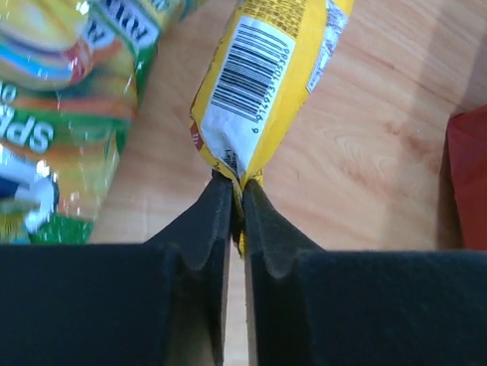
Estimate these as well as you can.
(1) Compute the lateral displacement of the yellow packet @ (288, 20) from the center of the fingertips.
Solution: Right by 1.6 cm.
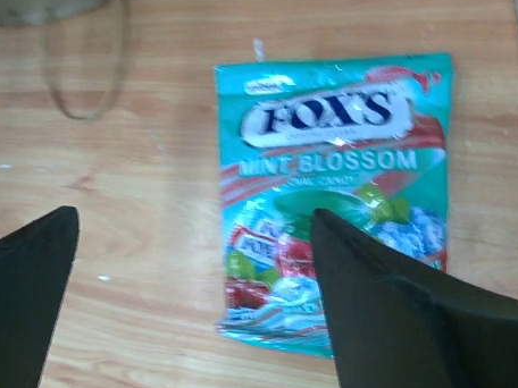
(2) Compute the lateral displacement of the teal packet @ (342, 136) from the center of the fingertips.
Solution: Right by 7.8 cm.
